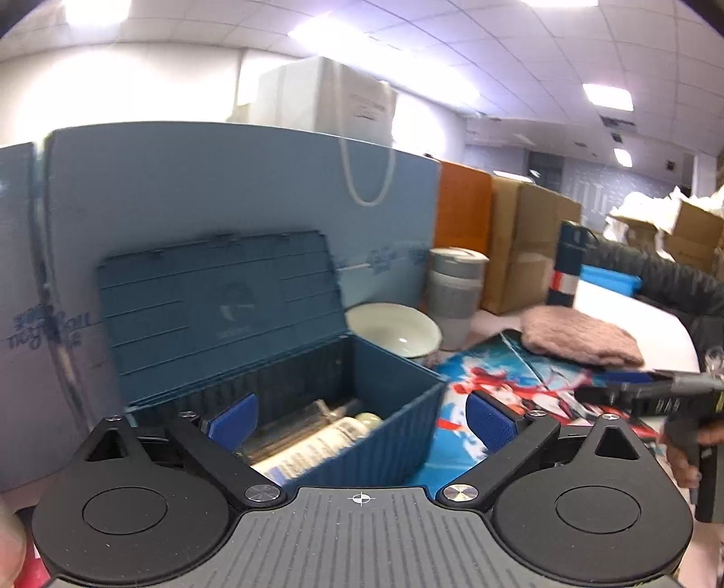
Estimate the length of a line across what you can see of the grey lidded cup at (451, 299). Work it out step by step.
Real size ≈ 7.7 cm
Opposite edges: (426, 297), (479, 302)
Size in the image = √((479 − 426)² + (302 − 297)²) = 53 px
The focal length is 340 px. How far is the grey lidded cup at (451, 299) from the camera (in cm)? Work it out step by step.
Depth = focal length × real size / size in the image = 340 × 7.7 / 53 = 49.4 cm
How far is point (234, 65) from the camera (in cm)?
286.2
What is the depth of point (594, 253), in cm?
133.8
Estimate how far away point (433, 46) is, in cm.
273.8
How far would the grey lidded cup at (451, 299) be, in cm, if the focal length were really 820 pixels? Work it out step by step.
Depth = focal length × real size / size in the image = 820 × 7.7 / 53 = 119.1 cm
